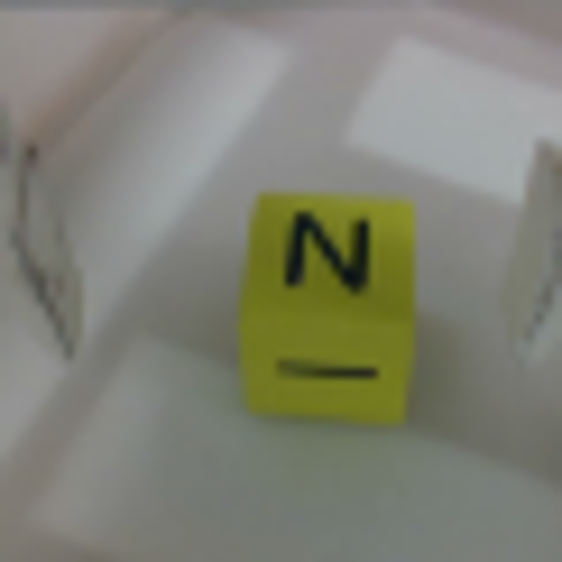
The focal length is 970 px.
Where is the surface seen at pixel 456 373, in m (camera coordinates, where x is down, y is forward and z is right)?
(0.021, 0.214, 0.039)

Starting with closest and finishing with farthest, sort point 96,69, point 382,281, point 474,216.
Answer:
1. point 382,281
2. point 474,216
3. point 96,69

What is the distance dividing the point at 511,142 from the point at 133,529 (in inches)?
5.66

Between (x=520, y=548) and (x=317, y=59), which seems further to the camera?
(x=317, y=59)

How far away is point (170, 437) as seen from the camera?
0.203 meters

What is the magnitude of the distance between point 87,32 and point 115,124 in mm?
34

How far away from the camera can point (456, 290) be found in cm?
22.9

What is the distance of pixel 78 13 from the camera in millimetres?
280

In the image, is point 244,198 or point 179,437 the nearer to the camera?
point 179,437

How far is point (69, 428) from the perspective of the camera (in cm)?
20.4

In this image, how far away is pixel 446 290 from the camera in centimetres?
22.9

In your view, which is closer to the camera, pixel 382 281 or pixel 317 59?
pixel 382 281

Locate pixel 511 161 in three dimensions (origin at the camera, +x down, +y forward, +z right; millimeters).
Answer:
(-32, 257, 61)

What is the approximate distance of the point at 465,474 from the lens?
19.9 centimetres

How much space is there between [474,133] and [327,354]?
0.339 feet

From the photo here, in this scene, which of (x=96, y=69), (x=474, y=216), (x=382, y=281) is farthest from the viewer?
(x=96, y=69)

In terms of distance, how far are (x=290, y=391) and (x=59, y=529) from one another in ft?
0.171

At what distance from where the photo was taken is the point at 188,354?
21.6 cm

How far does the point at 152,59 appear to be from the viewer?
27.8 cm

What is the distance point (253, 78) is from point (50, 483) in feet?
0.429

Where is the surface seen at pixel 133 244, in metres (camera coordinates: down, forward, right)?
(-0.009, 0.236, -0.035)

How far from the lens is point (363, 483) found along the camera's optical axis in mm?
197

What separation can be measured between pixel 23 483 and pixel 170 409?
0.108ft
